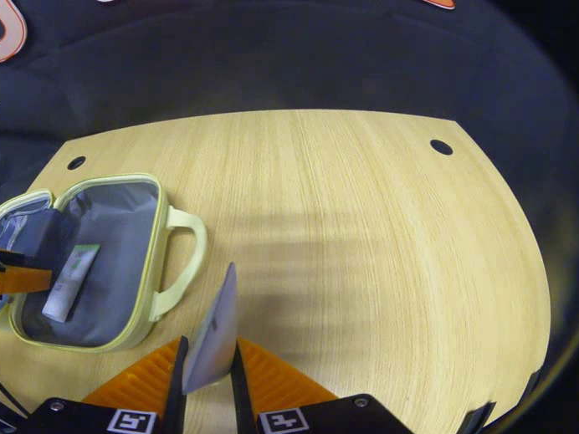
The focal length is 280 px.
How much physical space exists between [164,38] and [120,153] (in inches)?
12.70

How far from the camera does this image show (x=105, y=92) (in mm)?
453

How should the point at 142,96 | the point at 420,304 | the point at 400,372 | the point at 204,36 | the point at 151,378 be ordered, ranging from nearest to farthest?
1. the point at 151,378
2. the point at 400,372
3. the point at 420,304
4. the point at 204,36
5. the point at 142,96

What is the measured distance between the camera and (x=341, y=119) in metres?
0.599

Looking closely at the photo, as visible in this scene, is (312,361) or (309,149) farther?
(309,149)

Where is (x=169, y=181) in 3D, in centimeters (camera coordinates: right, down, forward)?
(-21.6, -7.6, 45.5)

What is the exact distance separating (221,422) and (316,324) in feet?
0.565

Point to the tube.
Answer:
(69, 281)

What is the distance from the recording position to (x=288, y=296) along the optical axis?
0.326 m

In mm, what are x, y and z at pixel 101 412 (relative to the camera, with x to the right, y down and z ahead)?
(-51, 71, 47)

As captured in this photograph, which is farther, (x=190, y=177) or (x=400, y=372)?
(x=190, y=177)

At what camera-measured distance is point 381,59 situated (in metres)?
0.454

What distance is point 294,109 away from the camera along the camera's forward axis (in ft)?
2.025

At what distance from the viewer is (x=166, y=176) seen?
46.6cm

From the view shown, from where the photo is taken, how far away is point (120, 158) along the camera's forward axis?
19.99 inches

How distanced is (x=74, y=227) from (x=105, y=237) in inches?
2.76

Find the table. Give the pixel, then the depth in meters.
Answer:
[352, 254], 0.372 meters

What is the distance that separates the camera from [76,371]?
218 mm

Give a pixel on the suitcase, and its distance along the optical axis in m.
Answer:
(160, 254), 0.290 m

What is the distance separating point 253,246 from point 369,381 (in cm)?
25.9
